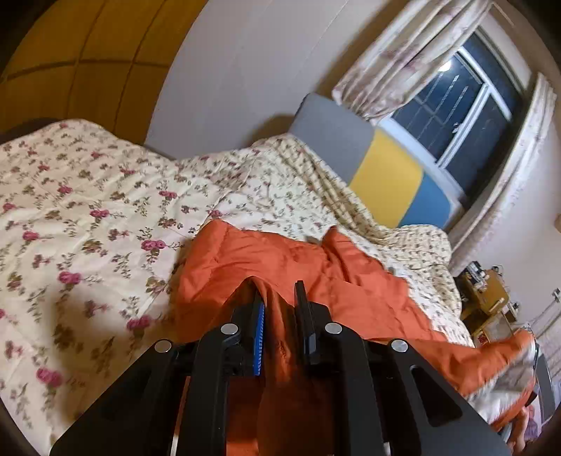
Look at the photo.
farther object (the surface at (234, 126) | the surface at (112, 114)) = surface at (234, 126)
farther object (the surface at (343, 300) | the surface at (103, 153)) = surface at (103, 153)
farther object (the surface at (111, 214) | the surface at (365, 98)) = surface at (365, 98)
